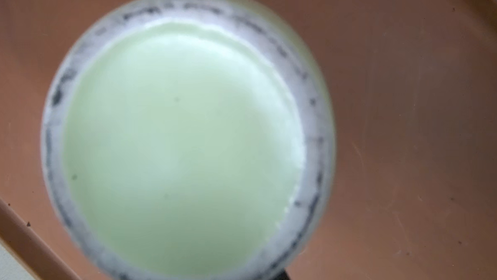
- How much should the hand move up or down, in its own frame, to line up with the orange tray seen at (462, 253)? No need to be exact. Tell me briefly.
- It's 2 inches down.
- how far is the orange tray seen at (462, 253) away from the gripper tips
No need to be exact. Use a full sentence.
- From the end effector fingertips to the orange tray seen at (462, 253) it is 6 inches.
